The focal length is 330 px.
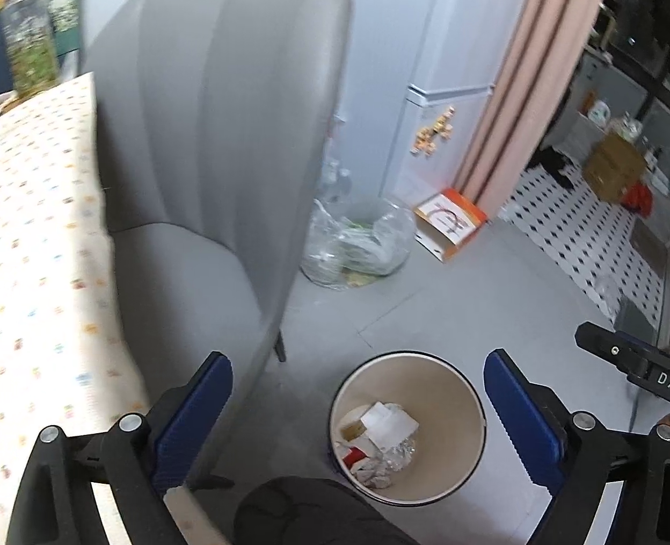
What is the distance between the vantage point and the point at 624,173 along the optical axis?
153.8 cm

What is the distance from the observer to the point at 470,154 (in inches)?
45.33

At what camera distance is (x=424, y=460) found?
1.792ft

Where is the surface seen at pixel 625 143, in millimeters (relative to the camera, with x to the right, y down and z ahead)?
(2011, -891, 1496)

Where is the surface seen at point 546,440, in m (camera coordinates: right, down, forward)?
(0.052, 0.043, 0.062)

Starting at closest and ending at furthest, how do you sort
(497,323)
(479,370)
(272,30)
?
1. (272,30)
2. (479,370)
3. (497,323)

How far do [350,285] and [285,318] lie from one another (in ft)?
0.768

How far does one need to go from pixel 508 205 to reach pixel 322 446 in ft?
4.497

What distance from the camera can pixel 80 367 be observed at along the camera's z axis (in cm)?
12.4

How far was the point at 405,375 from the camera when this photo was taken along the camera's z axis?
54.6cm

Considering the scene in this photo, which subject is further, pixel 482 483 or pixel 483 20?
pixel 482 483

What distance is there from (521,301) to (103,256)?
1.277 meters

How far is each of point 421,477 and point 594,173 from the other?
2.398m

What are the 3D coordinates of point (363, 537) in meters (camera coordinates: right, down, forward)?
(0.022, 0.250, 0.236)

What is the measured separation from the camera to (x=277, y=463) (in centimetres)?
72.4

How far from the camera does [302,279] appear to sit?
1.052 meters

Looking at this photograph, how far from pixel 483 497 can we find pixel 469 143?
1.199 m

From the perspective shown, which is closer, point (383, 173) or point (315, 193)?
point (315, 193)

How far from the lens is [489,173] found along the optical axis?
1.146m

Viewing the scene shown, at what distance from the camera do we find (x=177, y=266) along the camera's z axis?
1.668 ft

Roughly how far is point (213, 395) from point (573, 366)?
51.33 inches

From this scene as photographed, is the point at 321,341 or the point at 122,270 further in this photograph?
the point at 321,341

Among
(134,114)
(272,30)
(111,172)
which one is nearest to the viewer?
(272,30)
